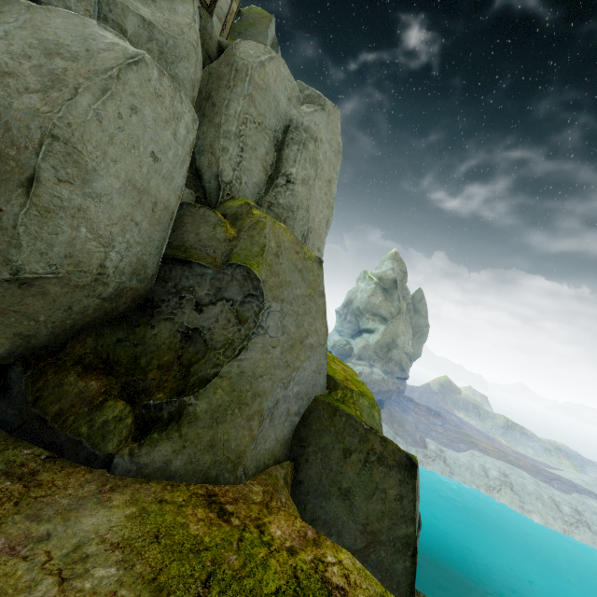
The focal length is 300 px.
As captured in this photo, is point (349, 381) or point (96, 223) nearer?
point (96, 223)

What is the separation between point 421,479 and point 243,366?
39.7m

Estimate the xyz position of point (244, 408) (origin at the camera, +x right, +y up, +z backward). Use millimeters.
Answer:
(-1244, -2543, -6926)

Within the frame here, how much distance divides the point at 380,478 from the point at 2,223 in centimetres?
970

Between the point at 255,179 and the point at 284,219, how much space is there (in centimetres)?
192

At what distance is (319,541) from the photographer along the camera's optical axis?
5359 millimetres

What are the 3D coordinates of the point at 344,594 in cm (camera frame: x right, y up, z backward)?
(70, -448, -452)

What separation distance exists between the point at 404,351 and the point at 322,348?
160 feet

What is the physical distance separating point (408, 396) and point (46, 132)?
64.6 m

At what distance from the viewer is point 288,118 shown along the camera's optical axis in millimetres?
12906

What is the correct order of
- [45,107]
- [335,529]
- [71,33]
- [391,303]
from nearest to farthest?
[45,107]
[71,33]
[335,529]
[391,303]

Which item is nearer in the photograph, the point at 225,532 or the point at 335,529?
the point at 225,532

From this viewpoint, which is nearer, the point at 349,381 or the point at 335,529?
the point at 335,529

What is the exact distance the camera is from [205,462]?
19.7ft

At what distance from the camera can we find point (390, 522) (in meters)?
7.59

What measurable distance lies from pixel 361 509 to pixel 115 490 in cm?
578

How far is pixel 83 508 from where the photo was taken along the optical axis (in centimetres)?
445

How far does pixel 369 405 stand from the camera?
1059cm

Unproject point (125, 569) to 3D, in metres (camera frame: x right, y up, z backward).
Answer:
(-2.19, -3.43, -3.78)

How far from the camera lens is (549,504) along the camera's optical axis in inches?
1421

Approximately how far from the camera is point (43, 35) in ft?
16.6

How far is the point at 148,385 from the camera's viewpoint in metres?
6.54

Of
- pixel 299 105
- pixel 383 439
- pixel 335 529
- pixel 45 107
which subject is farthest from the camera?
pixel 299 105
